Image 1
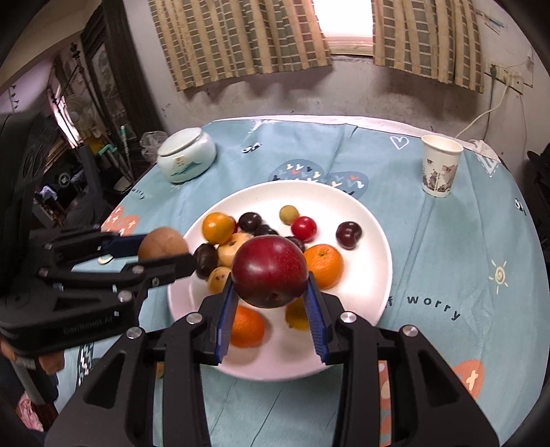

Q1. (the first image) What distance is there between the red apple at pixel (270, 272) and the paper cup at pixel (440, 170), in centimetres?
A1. 29.4cm

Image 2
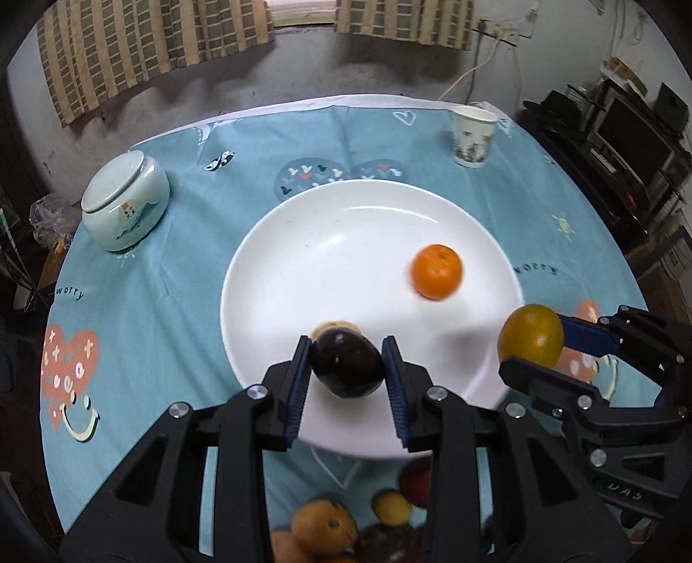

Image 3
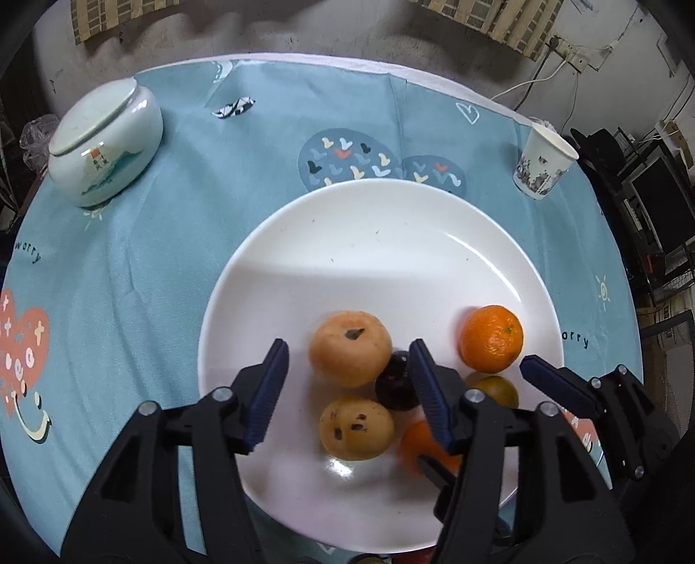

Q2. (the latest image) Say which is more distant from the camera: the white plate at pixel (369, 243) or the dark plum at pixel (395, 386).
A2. The white plate

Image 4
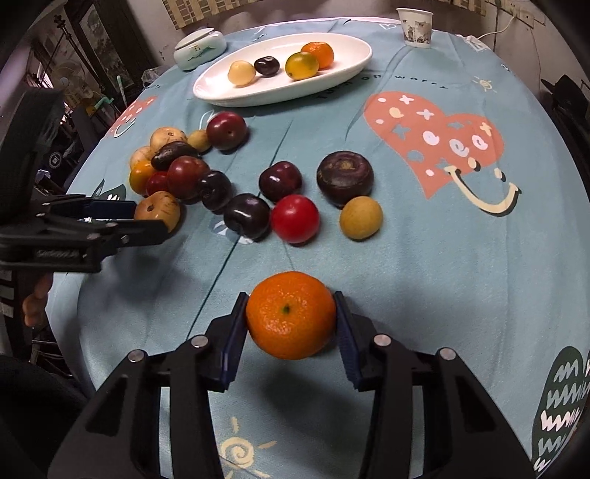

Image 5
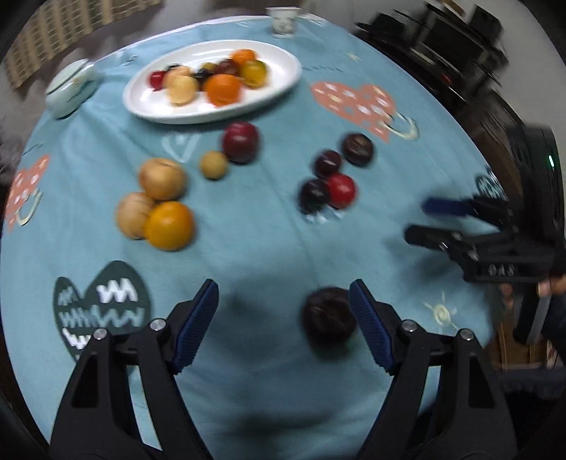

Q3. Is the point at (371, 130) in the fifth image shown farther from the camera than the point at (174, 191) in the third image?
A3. Yes

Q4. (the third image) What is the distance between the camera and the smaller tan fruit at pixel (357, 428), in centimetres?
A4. 11.1cm

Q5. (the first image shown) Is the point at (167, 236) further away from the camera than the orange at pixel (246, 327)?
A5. No

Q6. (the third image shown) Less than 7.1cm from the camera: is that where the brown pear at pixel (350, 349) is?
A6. No

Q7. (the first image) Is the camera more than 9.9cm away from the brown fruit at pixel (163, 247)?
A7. Yes

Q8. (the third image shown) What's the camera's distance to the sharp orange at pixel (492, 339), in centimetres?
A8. 14.4cm

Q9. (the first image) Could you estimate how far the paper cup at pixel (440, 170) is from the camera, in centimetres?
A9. 22.6cm

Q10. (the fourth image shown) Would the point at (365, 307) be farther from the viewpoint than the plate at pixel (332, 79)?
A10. No

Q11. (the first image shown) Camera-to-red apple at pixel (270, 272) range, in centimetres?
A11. 9.6cm

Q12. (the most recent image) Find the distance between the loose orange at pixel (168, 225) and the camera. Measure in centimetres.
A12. 14.6cm

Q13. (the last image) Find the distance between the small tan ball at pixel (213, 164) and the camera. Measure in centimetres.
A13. 18.3cm

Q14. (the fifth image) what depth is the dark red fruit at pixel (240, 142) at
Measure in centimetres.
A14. 18.5cm

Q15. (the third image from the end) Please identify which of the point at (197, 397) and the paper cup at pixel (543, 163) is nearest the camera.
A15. The point at (197, 397)

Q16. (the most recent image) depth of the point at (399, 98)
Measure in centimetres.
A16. 30.4cm

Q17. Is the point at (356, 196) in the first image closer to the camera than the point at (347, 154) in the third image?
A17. No

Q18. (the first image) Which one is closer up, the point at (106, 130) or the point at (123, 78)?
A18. The point at (123, 78)

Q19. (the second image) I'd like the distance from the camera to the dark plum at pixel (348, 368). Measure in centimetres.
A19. 10.3cm

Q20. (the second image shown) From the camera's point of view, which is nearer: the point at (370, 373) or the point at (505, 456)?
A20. The point at (505, 456)

